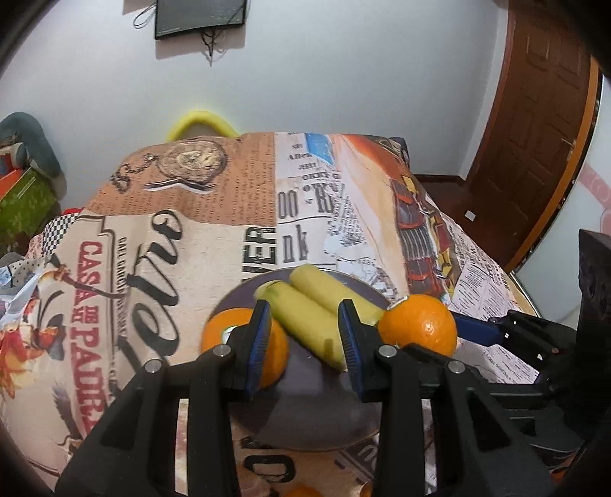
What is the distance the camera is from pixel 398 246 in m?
0.306

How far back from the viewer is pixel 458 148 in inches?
61.27

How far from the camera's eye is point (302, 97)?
3.307 ft

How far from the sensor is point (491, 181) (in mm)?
1444

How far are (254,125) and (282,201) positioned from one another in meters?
0.899

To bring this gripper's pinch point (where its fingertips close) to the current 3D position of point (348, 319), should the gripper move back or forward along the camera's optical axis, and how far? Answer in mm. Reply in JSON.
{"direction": "back", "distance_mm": 31}

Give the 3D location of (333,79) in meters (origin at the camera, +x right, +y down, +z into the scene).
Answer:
(0.139, -0.845, 0.974)

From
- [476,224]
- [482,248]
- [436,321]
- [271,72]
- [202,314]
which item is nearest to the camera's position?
[436,321]

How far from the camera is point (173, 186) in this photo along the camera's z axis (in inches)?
11.89

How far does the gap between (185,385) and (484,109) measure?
2.264 meters

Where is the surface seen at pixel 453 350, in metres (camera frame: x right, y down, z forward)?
(0.101, 0.071, 0.127)

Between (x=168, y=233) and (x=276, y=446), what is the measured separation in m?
0.251

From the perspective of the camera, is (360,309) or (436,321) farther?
(360,309)

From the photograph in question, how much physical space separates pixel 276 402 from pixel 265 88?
1.172 m

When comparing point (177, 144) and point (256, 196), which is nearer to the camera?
point (256, 196)

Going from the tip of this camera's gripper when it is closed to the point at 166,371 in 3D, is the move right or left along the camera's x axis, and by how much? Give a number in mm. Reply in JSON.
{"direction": "left", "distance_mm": 49}

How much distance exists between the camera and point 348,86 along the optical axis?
3.351ft

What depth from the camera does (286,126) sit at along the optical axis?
1.100 meters

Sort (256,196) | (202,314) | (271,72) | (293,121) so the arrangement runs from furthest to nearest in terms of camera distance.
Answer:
(293,121), (271,72), (256,196), (202,314)

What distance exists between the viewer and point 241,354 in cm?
7.8

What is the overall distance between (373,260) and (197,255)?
0.217m

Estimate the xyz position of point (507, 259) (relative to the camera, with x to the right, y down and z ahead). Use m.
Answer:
(1.412, 0.095, 1.197)

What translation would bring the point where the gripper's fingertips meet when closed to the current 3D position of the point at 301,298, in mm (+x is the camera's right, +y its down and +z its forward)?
(-4, 12, 80)

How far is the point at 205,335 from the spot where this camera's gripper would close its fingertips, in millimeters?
79

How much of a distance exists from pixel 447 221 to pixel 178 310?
423 mm

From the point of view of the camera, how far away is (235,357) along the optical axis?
0.076 meters

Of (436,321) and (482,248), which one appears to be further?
(482,248)
